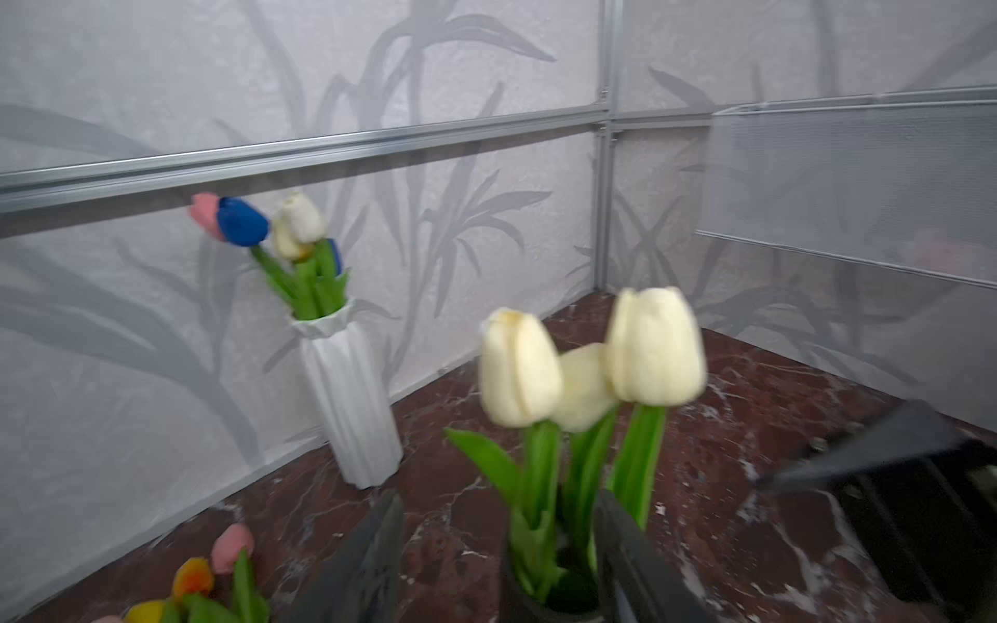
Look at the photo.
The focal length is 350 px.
<question>Drag the white vase horizontally toward the nearest side edge of the frame. Which of its sides is at the back, right or left?</question>
<answer>right</answer>
<question>From the camera's view, which way should the gripper move to get away from the white vase: right or left?</question>
<answer>right</answer>
